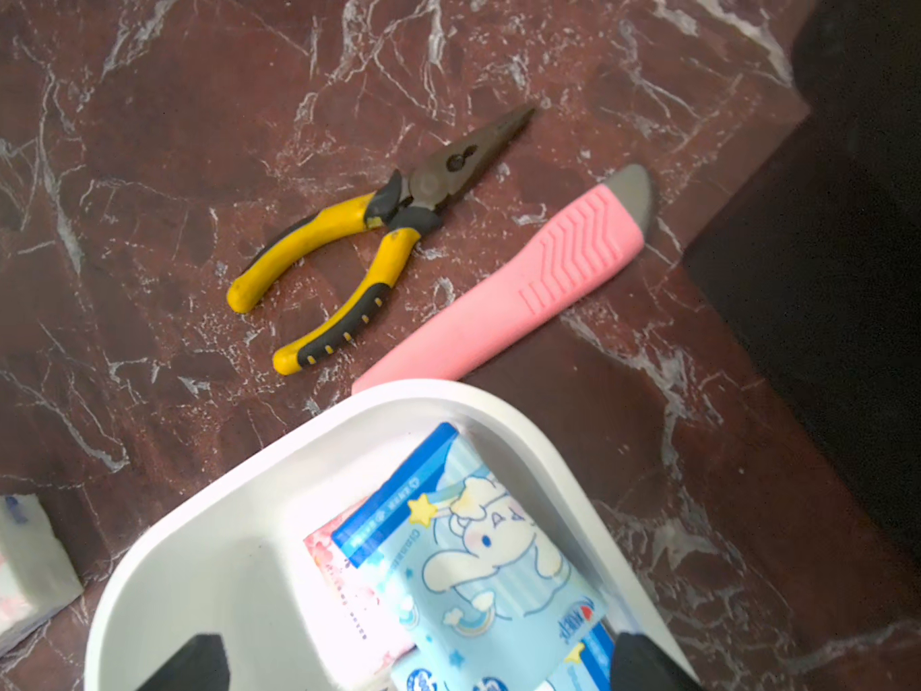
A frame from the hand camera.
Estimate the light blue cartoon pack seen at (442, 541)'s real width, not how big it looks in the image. 4.9 cm
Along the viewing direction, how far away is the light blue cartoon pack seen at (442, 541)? 13.9 cm
